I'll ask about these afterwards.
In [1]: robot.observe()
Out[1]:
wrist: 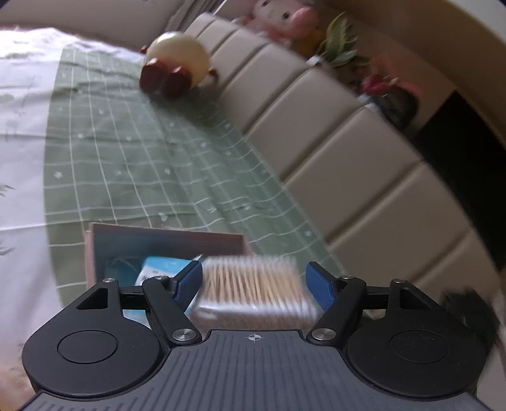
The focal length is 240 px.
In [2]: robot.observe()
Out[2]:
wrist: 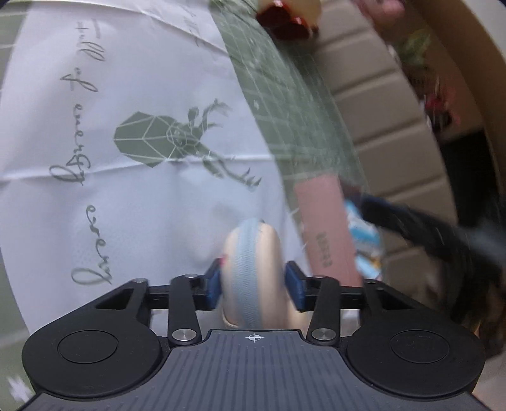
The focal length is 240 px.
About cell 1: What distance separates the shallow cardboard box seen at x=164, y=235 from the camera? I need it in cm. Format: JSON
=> {"value_cm": 23.5}
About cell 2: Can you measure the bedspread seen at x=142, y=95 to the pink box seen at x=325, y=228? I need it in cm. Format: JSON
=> {"value_cm": 27.1}
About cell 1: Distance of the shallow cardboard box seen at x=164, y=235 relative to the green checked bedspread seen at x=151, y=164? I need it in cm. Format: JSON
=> {"value_cm": 21.0}
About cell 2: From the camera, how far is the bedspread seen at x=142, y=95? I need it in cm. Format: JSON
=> {"value_cm": 16.3}
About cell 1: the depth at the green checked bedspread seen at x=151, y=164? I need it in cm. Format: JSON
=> {"value_cm": 39.1}
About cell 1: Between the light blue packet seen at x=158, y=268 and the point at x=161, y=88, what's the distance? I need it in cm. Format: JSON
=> {"value_cm": 58.8}
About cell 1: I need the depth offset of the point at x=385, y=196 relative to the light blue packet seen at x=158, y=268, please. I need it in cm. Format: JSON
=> {"value_cm": 24.1}
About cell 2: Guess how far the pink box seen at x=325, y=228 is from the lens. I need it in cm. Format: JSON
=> {"value_cm": 31.4}
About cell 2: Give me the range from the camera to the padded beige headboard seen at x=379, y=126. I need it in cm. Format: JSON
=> {"value_cm": 64.4}
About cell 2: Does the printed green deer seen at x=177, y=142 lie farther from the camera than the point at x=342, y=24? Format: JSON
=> {"value": false}
